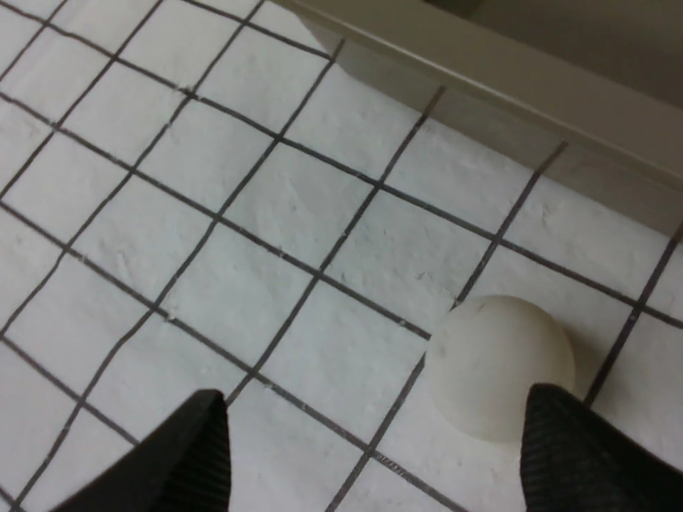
How far is point (x=616, y=474) away from point (x=49, y=296) (inches)? A rough figure will do.
9 in
If I'm looking through this camera, how far away is point (x=497, y=71) (inches)? A rough figure will do.
6 in
In terms of depth, which comes first from the camera: point (x=49, y=296) or point (x=616, y=474)?
Point (x=616, y=474)
Point (x=501, y=234) nearer to the lens than point (x=678, y=381)? (yes/no)
No
Which is nearer to us in this shot, point (x=7, y=260) or point (x=170, y=473)?
Point (x=170, y=473)
what is distance between point (x=497, y=71) and point (x=7, y=260)
Give it in inches. A rough figure will do.
9 in
